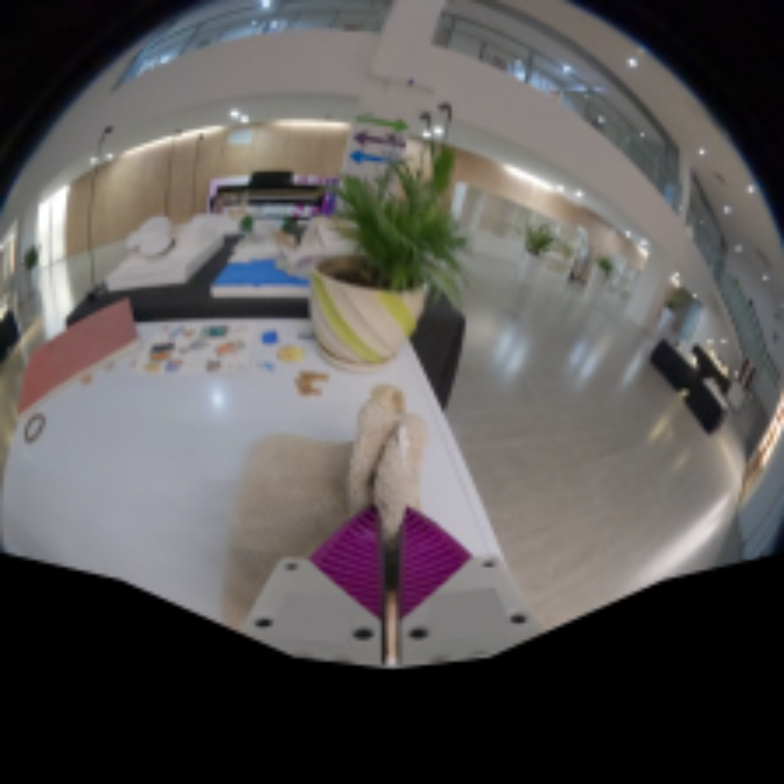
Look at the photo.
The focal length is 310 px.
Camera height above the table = 28.8 cm.
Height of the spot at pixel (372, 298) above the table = 13.9 cm.
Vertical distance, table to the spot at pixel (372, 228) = 22.2 cm.
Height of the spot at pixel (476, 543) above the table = 0.0 cm.
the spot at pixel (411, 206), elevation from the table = 25.9 cm.
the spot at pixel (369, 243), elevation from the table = 20.1 cm.
